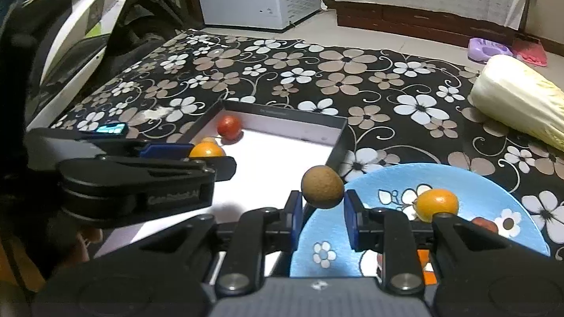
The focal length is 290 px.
In a Ken Burns effect going from the orange fruit located at [437, 205] to the brown round fruit located at [322, 186], does the view drift right or left?
(A) right
(B) left
Answer:
B
Viewing this photo the right way up, on which side of the orange fruit located at [437, 205] does the brown round fruit located at [322, 186] appear: left or right?
(A) left
(B) right
Answer:
A
With +z pointing forward from the camera, does the brown round fruit located at [322, 186] have the lesser z coordinate compared with the orange fruit located at [437, 205]?
(A) no
(B) yes
Answer:
B
